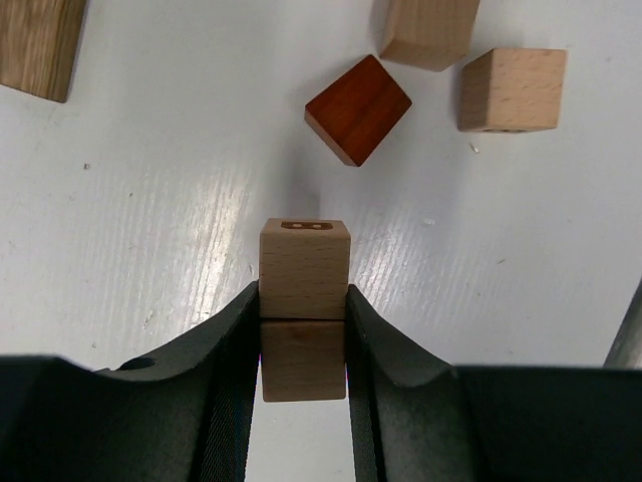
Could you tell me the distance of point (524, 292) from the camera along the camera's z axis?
20.0cm

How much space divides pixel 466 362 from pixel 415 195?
0.093 metres

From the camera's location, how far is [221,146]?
0.178m

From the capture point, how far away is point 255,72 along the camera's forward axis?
0.173m

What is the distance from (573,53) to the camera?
0.177 metres

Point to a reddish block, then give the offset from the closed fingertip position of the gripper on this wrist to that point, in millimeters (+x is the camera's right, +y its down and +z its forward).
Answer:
[358,108], offset (22, -72, 8)

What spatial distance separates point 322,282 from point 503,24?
0.470ft

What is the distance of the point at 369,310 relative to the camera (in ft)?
0.366

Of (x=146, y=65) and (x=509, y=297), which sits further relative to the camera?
(x=509, y=297)

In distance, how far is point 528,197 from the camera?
0.190 metres

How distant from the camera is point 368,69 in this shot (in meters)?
0.164

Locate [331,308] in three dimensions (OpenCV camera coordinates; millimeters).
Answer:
(4, 22, 134)

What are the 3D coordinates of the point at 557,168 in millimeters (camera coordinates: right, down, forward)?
(115, -36, 188)

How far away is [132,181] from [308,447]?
0.538ft

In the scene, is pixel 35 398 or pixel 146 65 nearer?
pixel 35 398

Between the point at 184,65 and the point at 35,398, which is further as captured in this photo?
the point at 184,65

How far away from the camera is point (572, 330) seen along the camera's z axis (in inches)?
8.10

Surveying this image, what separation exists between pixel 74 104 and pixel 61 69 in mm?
15
